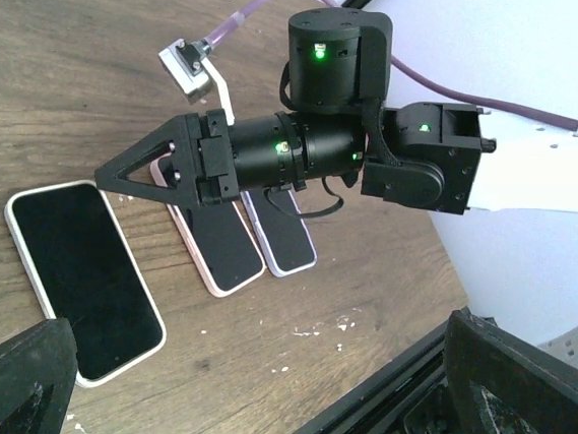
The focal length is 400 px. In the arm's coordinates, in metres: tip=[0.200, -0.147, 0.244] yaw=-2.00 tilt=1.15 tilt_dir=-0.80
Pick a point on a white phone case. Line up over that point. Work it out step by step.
White phone case: pixel (263, 237)
Where the gripper would land: (28, 413)
Gap right in the image ≈ 0.188 m
Gap up in the image ≈ 0.181 m
Image right, in the arm's axes = (cos(yaw), sin(yaw)) = (cos(-2.00), sin(-2.00)) = (-0.416, -0.909)
Image up, in the arm's axes = (-sin(yaw), cos(yaw)) = (0.909, -0.416)
Move = gap right × image right + gap up × image up = 0.188 × (-0.416, -0.909) + 0.181 × (0.909, -0.416) = (0.086, -0.246) m
Target = tip + move = (0.200, -0.147) + (0.086, -0.246) = (0.286, -0.393) m
Length of the move = √(0.086² + (-0.246)²) = 0.261 m
Lined up to begin with (within 0.02 m)? 0.261 ≥ 0.02, so no
